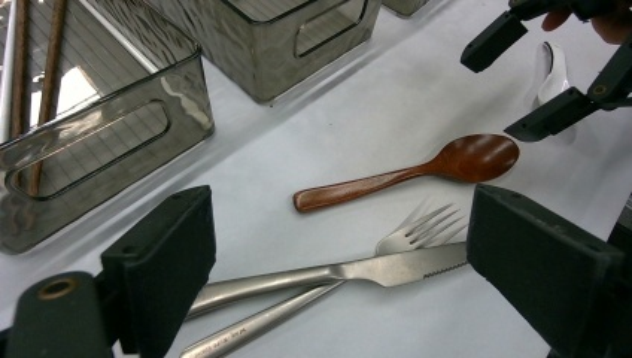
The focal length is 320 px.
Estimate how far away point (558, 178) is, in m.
0.27
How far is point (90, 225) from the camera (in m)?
0.20
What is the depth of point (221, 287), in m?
0.19
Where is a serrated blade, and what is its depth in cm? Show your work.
Pixel: (394, 270)
Endpoints: (400, 254), (406, 282)
Size in the image = sqrt((406 - 400)**2 + (282 - 254)**2) = 29 px
Actual size ~ 1.7 cm
Distance = focal length * actual size / size in the image = 320 * 1.7 / 29 = 18.8 cm
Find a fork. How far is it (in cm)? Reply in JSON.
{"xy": [415, 234], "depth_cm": 22.6}
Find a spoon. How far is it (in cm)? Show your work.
Pixel: (477, 157)
Endpoints: (293, 195), (517, 150)
Size in the image = sqrt((517 - 293)**2 + (195 - 150)**2) = 228 px
Actual size ~ 17.6 cm
Distance = focal length * actual size / size in the image = 320 * 17.6 / 228 = 24.7 cm
